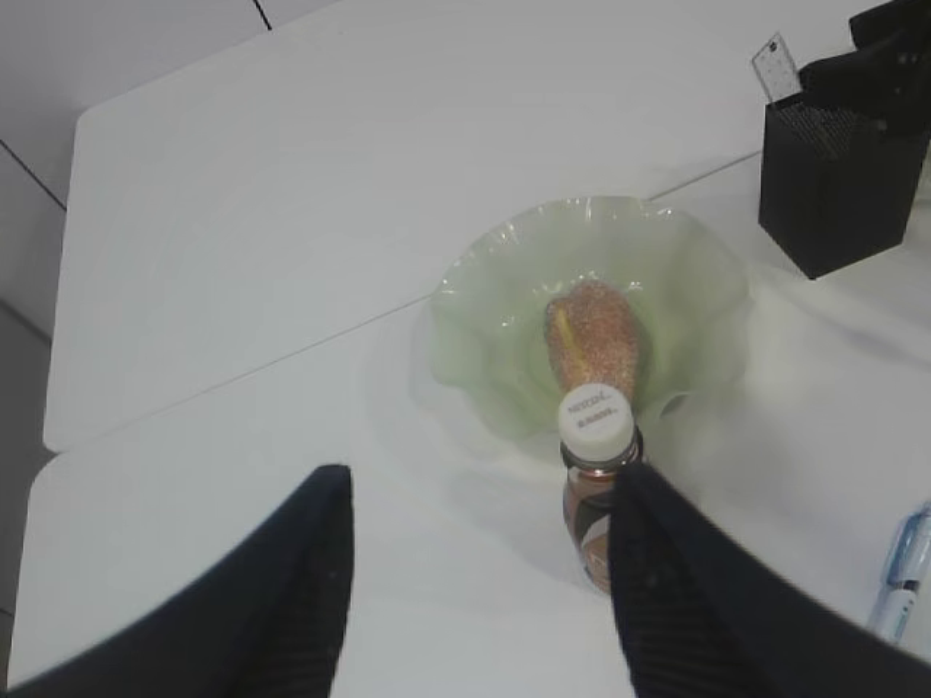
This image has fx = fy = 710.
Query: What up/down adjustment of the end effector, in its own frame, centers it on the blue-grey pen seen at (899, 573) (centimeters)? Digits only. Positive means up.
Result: -18.7
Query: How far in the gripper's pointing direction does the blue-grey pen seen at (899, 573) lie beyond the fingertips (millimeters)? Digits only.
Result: 209
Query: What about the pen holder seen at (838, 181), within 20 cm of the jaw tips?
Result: no
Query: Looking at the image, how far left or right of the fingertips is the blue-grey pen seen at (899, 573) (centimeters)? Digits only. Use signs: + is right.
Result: 22.5
